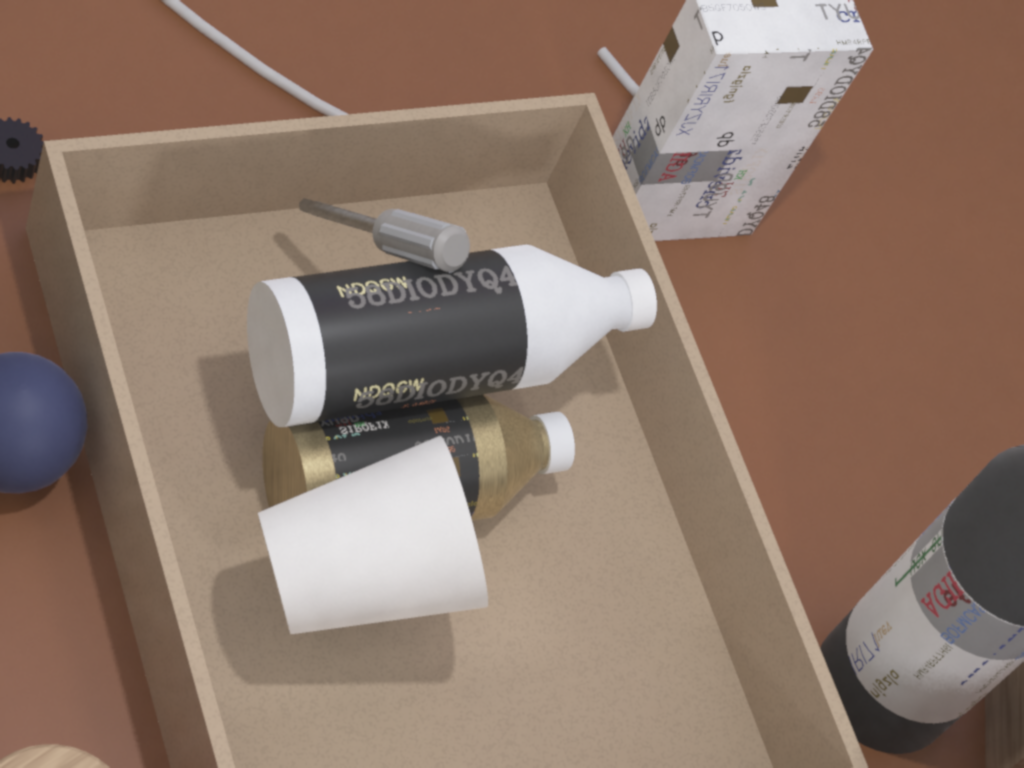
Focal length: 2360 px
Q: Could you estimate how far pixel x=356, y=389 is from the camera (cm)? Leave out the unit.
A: 109.7
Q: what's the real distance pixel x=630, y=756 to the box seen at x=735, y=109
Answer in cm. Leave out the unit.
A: 33.8
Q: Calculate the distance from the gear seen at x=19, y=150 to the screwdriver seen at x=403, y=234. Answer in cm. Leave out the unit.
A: 22.8
